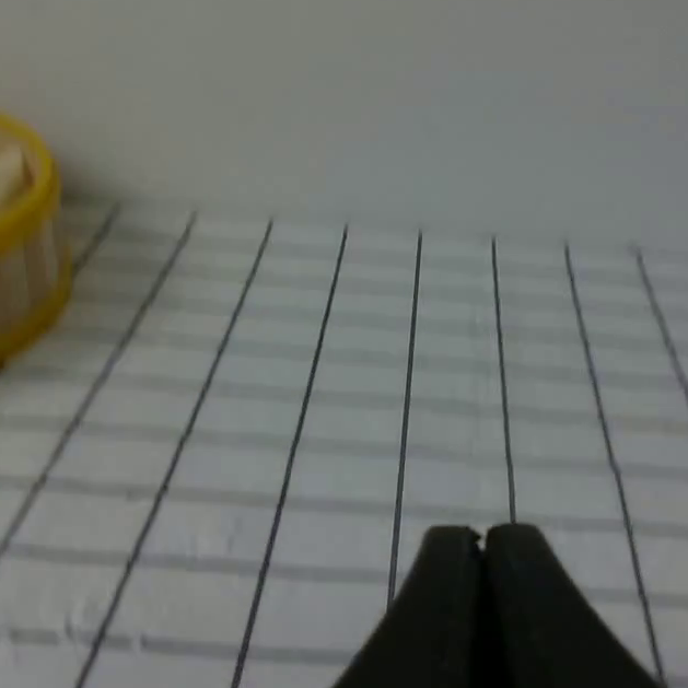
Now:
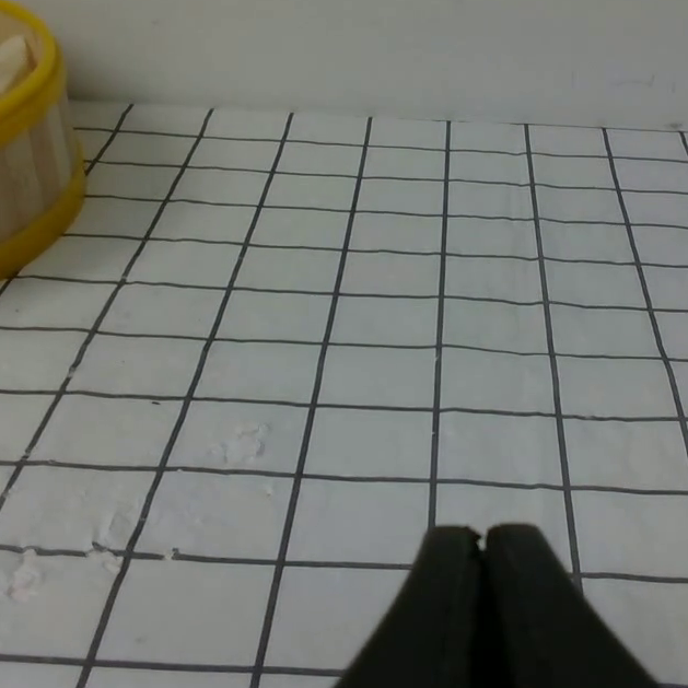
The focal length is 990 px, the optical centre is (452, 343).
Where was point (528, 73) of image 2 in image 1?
[495, 192]
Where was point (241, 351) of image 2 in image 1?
[213, 449]
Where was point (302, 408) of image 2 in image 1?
[270, 505]
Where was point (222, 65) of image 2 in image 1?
[208, 174]
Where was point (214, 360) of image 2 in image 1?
[188, 457]
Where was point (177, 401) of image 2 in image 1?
[150, 495]
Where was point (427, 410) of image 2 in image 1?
[389, 510]
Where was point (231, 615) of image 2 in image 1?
out of view
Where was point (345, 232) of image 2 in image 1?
[318, 336]
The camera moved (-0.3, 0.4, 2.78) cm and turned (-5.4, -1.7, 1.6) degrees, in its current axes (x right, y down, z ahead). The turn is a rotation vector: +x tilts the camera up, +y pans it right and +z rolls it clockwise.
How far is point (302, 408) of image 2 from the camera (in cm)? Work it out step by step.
Match in image 1: (270, 505)
Lens distortion: small
Corrected for the turn = (270, 505) rotated by (5.4, 1.7, -1.6) degrees = (305, 414)
Shift in y = 414 - 408 = 6 px, too small to triangulate
Depth by eye ≈ 37.7 cm
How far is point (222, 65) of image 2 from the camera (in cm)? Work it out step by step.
Match in image 1: (208, 174)
Lens distortion: small
Corrected for the turn = (208, 174) rotated by (5.4, 1.7, -1.6) degrees = (228, 84)
Shift in y = 84 - 65 = 19 px
Pixels from centre = 84 - 343 = -259 px
Depth = (focal length × move down - pixels from centre × move ahead) / shift = (990 × 0.4 - (-259) × 2.78) / 19 = (396 - (-720.02)) / 19 = 1116.02 / 19 = 58.7 cm
